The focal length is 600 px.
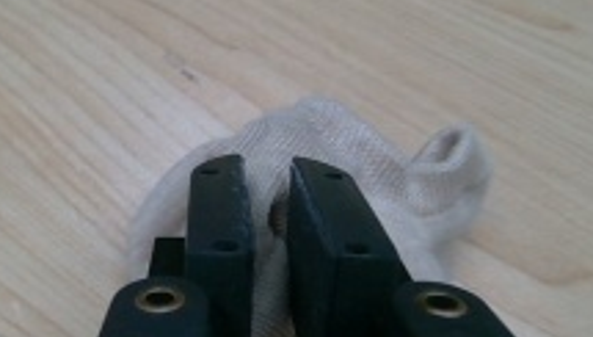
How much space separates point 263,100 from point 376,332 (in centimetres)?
13.4

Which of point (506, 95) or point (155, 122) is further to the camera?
point (506, 95)

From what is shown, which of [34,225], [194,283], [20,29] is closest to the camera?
[194,283]

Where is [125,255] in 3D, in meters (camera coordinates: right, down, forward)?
(-0.047, 0.024, 0.159)

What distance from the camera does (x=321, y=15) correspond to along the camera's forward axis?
231 mm

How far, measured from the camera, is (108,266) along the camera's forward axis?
0.521 feet

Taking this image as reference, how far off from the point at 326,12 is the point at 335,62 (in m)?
0.027

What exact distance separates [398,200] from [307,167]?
0.035m

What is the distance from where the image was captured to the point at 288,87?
20.7 cm

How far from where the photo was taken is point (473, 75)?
0.723ft

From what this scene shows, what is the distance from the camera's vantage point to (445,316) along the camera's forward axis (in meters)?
0.070

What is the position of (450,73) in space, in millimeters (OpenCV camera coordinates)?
(53, -33, 220)

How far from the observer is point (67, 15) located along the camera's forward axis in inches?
8.56

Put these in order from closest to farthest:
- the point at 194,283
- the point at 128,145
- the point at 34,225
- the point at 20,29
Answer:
the point at 194,283
the point at 34,225
the point at 128,145
the point at 20,29

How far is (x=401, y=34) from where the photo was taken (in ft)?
0.753

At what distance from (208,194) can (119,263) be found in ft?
0.267

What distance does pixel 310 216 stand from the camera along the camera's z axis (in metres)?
0.087

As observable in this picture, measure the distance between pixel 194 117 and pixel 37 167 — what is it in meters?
0.052

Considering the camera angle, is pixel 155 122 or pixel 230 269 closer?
pixel 230 269

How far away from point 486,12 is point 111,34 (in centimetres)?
14.3

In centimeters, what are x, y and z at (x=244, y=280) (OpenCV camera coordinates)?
(-0.7, 1.4, 7.6)

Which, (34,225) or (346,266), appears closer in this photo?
(346,266)

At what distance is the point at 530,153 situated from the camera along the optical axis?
20.2 cm
